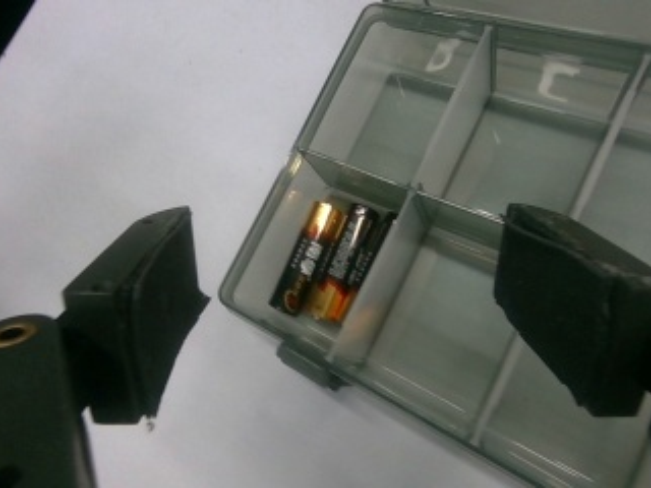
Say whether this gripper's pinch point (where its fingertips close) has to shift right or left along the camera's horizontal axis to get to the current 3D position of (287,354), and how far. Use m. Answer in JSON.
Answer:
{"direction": "left", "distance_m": 0.019}

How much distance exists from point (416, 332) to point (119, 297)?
0.420ft

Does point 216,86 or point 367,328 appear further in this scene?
point 216,86

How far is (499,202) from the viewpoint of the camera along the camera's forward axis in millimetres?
178

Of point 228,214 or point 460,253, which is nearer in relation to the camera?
point 460,253

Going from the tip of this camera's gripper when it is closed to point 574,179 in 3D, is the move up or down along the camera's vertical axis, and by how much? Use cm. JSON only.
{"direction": "up", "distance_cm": 3.1}

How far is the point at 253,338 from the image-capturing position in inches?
7.77

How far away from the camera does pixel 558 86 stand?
181mm

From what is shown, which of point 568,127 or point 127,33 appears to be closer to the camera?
point 568,127

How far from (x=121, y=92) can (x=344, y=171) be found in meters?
0.182

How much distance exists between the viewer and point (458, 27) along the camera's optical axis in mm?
162

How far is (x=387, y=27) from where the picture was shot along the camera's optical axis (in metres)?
0.176

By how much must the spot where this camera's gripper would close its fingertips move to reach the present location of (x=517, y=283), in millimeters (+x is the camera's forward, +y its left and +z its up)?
(-18, -35, -2)

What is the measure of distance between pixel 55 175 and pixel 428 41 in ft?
0.751

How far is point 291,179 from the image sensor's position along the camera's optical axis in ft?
0.551

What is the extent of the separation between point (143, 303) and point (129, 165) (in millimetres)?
201

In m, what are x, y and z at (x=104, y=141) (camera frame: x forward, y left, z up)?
(0.262, 0.133, 0.062)

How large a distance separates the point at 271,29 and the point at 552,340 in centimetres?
22.1

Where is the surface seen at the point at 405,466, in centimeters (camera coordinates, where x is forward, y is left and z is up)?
(16.4, -3.0, -8.3)

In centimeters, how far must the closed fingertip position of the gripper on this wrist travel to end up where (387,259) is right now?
4.2

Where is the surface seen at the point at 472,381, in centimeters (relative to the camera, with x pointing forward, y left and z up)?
(16.4, -5.4, -5.1)

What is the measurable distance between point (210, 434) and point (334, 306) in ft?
0.271

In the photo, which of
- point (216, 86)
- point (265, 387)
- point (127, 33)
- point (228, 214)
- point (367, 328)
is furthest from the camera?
point (127, 33)

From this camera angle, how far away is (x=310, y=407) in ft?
0.594

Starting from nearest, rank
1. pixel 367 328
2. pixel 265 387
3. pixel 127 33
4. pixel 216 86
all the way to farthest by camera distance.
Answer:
1. pixel 367 328
2. pixel 265 387
3. pixel 216 86
4. pixel 127 33

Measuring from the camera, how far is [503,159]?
0.182 m

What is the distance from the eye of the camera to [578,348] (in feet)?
0.253
